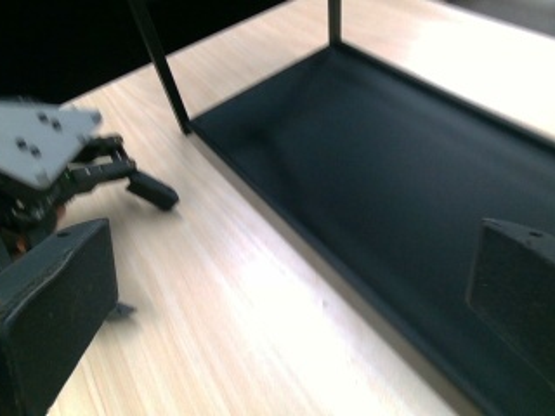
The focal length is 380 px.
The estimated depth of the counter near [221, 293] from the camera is 9.1 inches.
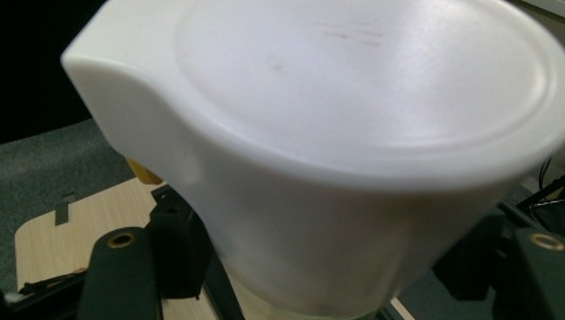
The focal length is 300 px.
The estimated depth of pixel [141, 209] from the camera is 20.7 inches.
